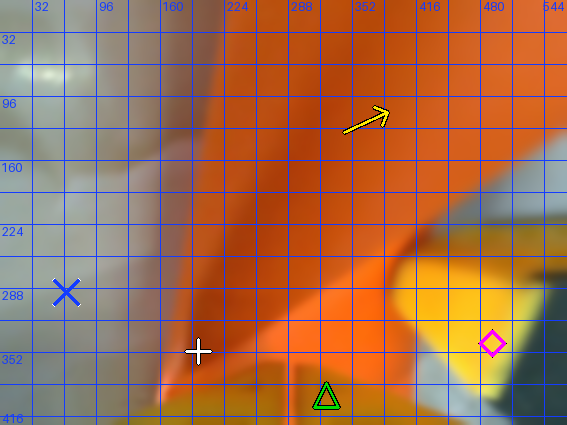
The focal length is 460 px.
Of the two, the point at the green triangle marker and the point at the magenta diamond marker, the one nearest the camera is the point at the green triangle marker.
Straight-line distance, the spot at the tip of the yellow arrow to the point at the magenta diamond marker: 0.060 metres.
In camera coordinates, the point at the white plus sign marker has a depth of 0.083 metres.
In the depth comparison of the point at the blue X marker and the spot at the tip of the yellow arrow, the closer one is the point at the blue X marker.
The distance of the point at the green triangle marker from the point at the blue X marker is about 0.044 metres.
